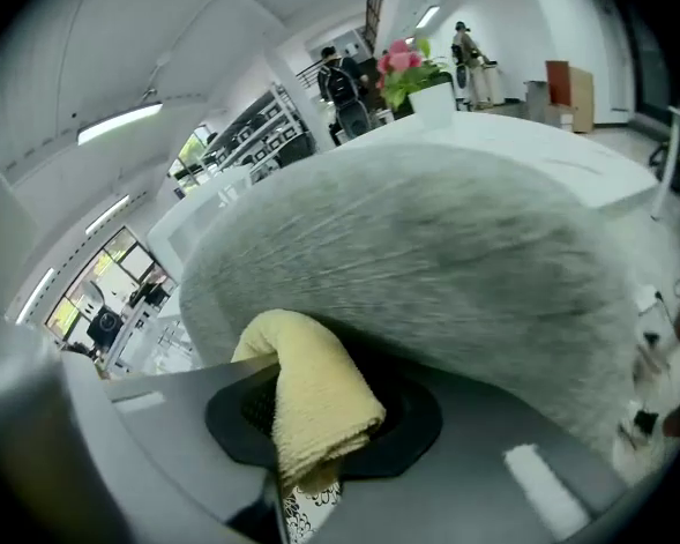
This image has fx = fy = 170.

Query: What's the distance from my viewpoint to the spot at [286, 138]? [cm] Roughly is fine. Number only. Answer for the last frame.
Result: 220
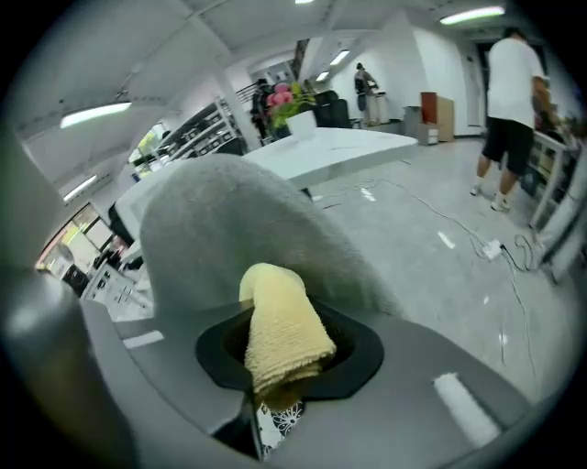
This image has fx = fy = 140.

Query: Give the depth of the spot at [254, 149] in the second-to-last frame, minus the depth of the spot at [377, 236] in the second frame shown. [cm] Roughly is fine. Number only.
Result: 153
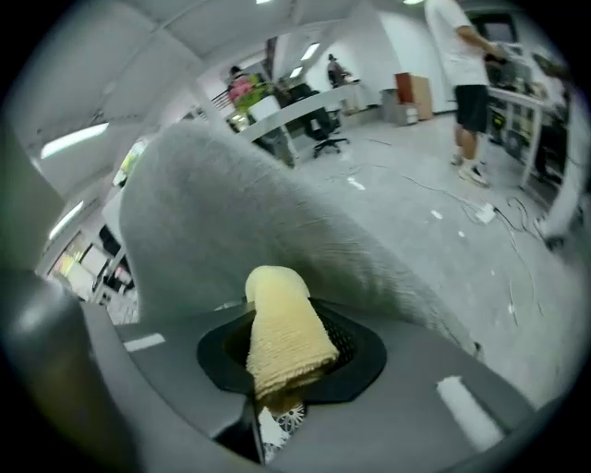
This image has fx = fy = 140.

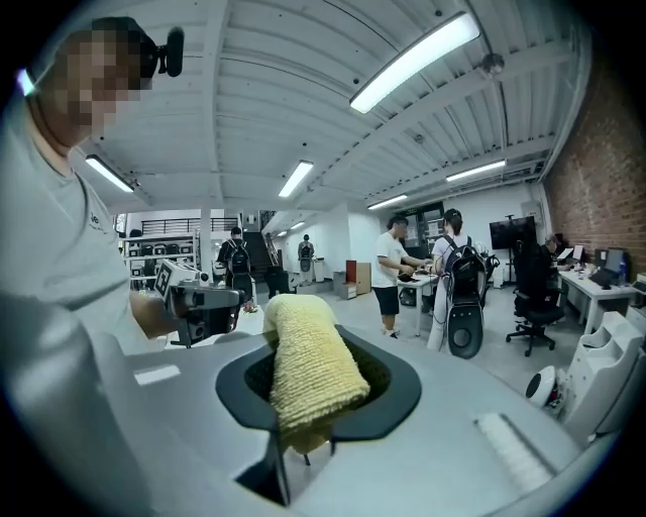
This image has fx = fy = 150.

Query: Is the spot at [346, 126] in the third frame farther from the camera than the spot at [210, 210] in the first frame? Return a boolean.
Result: true
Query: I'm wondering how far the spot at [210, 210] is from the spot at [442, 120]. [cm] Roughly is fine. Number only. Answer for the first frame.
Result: 57
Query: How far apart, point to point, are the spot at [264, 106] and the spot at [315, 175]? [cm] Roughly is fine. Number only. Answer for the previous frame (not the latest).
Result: 148
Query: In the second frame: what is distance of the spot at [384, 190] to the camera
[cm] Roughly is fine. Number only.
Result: 124
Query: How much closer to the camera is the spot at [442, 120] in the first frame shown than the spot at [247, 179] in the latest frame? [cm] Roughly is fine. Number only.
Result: 252
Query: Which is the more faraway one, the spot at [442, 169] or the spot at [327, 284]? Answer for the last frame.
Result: spot at [327, 284]
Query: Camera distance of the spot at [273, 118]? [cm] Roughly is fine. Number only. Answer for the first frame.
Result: 188
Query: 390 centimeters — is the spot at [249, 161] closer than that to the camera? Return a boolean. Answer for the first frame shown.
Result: true
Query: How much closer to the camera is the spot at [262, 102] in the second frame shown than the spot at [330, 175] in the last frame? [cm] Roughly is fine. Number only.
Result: 118
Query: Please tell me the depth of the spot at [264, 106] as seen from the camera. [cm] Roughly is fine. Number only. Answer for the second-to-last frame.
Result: 28
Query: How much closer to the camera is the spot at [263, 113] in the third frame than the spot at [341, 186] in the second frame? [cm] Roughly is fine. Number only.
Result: 124
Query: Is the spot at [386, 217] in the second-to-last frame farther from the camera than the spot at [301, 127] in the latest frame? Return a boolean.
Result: false
